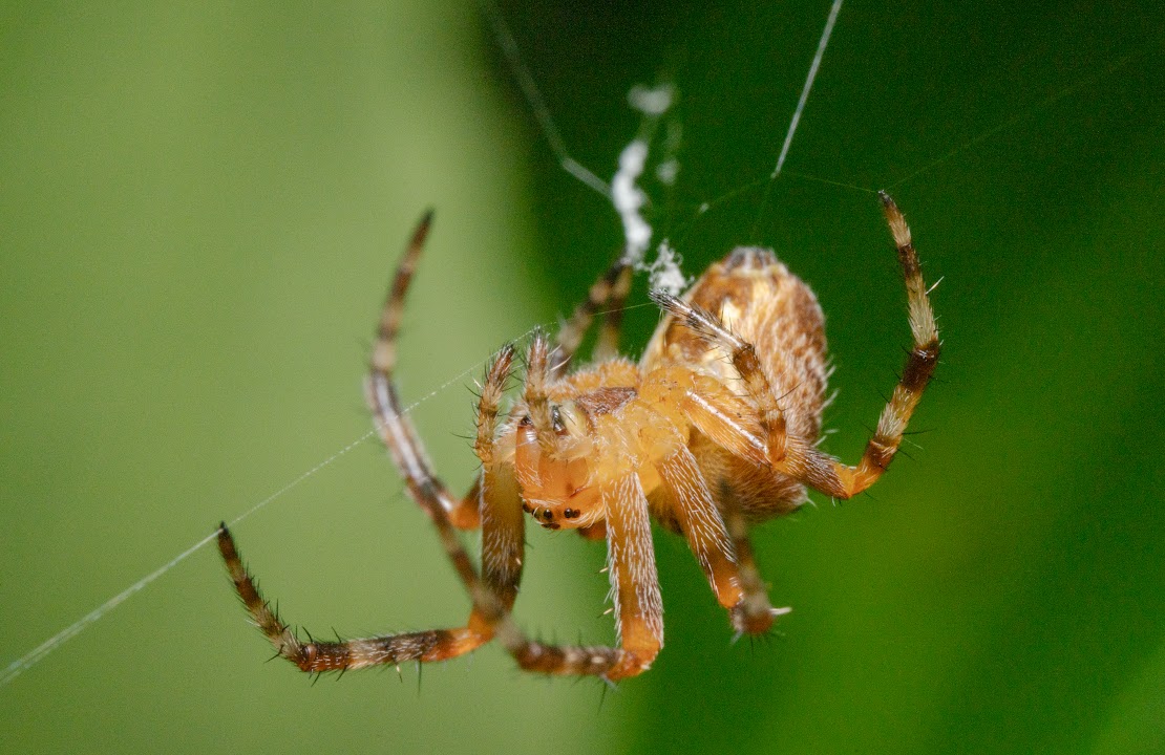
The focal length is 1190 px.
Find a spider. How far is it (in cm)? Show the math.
Location: (632, 454)
Edges: (265, 628), (929, 308)
Size in pixels = √((929 − 265)² + (628 − 308)²) = 737 px
Actual size ≈ 2.0 cm
Depth = focal length × actual size / size in pixels = 1190 × 2.0 / 737 = 3.2 cm
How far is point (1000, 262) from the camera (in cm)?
3.2
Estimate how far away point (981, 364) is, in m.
0.033
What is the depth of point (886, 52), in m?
0.034
